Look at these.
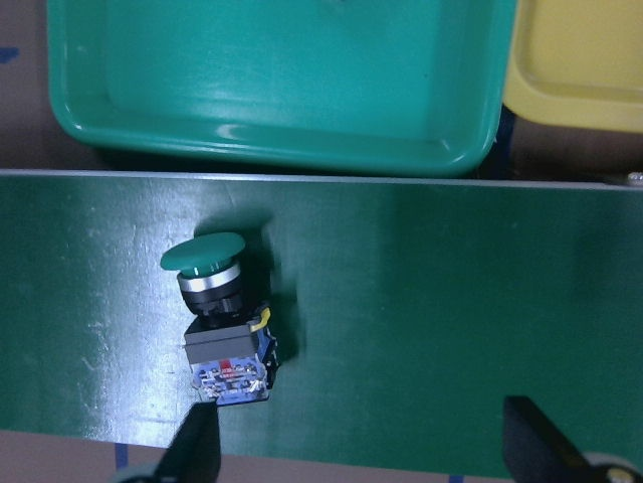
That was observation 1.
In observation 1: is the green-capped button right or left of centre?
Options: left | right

left

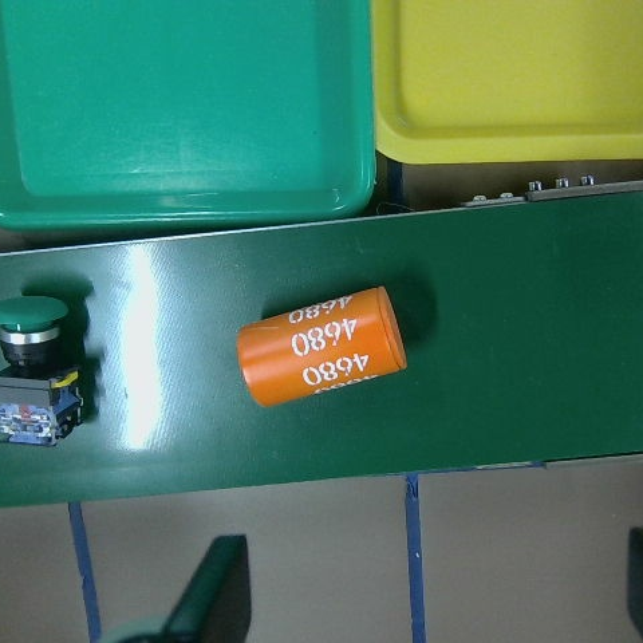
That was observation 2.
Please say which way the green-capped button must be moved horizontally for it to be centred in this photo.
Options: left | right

right

